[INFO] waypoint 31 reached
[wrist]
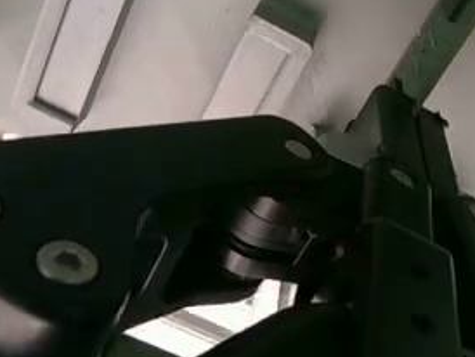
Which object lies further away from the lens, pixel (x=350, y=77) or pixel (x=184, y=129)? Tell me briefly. It's pixel (x=350, y=77).
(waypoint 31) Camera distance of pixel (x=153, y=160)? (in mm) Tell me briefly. The depth is 100 mm.
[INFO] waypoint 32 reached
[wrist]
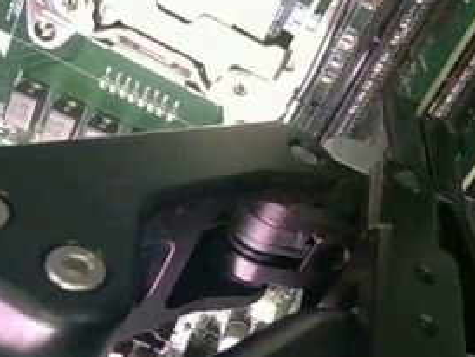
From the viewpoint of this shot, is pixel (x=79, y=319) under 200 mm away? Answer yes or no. Yes
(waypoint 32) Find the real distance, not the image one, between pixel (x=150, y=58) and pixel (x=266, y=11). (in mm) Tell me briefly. roughly 34 mm
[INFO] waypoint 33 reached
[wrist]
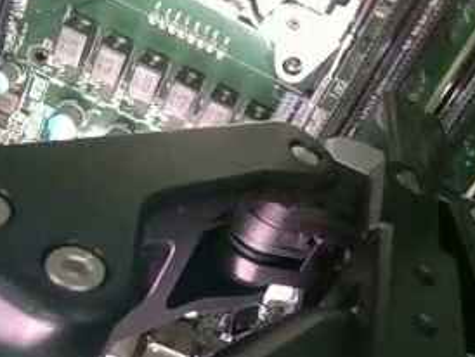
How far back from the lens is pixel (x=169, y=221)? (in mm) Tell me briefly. 97 mm, roughly.
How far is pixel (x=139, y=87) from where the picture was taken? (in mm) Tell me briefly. It's roughly 191 mm from the lens.
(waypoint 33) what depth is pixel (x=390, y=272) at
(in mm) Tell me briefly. Around 91 mm.
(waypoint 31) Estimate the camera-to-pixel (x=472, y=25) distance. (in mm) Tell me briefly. It's 147 mm away.
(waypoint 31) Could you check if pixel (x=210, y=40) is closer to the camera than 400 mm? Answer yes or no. Yes
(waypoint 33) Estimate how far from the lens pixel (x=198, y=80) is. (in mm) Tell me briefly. Its depth is about 192 mm.
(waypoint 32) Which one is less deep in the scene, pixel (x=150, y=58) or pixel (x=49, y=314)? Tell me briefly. That would be pixel (x=49, y=314).
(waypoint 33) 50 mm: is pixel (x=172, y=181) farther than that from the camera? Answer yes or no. Yes
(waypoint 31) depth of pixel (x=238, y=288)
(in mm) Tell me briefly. About 112 mm from the camera.
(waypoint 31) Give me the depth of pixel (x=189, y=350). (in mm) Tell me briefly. The camera is 262 mm from pixel (x=189, y=350).
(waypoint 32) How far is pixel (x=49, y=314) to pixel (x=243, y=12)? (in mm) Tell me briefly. Around 114 mm.
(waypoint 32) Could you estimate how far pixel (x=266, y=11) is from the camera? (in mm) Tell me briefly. Roughly 168 mm from the viewpoint.
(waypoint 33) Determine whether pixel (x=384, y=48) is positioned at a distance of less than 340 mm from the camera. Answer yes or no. Yes
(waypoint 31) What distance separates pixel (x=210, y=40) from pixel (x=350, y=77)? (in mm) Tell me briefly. 39 mm or so.
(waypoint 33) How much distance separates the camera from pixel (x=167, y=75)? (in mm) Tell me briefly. Approximately 193 mm.
